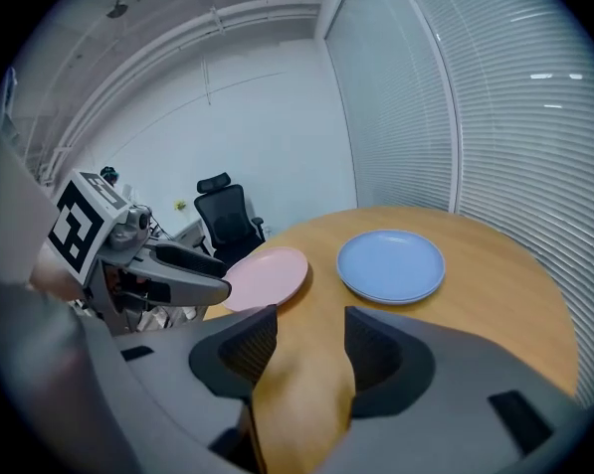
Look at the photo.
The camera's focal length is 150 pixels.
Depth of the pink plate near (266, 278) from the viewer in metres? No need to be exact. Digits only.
0.4

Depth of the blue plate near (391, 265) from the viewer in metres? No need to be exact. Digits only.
0.3

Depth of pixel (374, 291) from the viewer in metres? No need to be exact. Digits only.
0.3

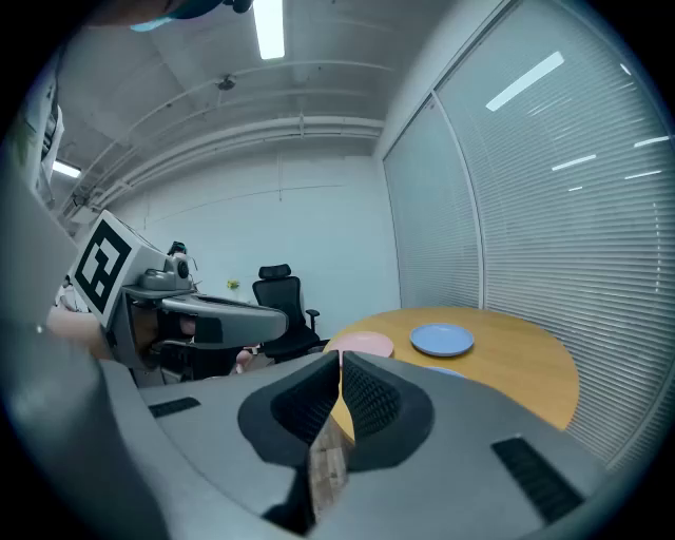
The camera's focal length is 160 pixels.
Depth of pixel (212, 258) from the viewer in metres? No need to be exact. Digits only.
2.0

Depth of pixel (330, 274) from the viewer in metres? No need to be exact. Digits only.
2.1

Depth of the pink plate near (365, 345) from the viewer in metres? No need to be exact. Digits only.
0.7

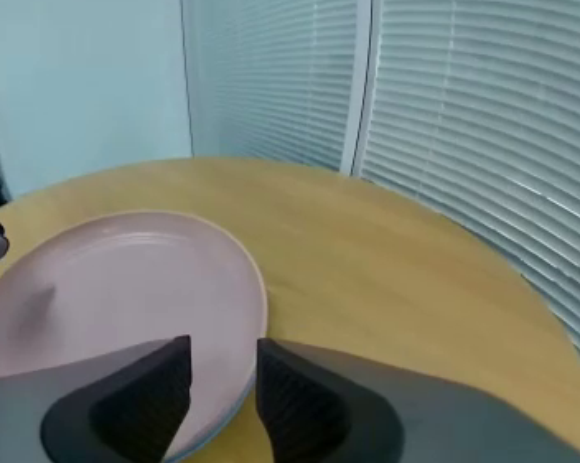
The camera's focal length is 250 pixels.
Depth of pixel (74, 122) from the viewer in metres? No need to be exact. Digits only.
1.0

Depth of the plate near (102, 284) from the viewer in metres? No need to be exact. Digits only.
0.2

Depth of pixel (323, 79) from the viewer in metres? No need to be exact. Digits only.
0.6

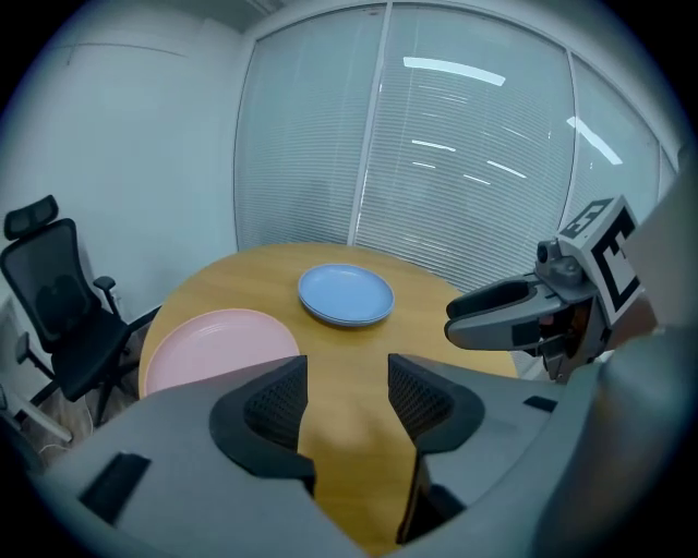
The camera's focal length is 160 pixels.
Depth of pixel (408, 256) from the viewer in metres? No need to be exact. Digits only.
0.9

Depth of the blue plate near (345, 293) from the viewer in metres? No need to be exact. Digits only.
0.5

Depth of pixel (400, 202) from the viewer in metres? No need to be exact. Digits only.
0.8

